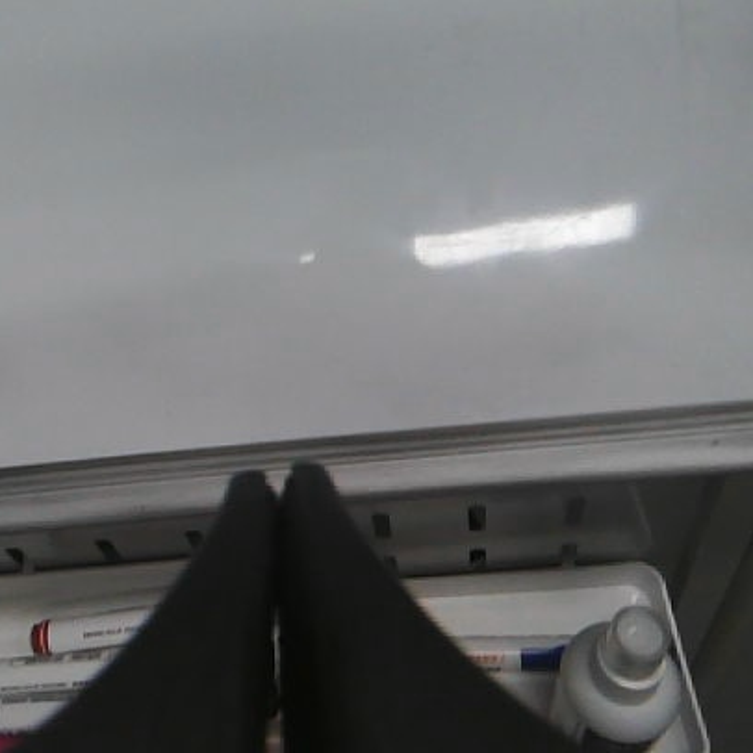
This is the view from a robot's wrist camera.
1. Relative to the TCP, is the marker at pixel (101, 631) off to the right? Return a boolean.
False
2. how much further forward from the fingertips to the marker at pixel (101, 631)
9 inches.
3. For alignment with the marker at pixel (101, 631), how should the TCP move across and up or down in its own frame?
Left 3 inches and down 8 inches.
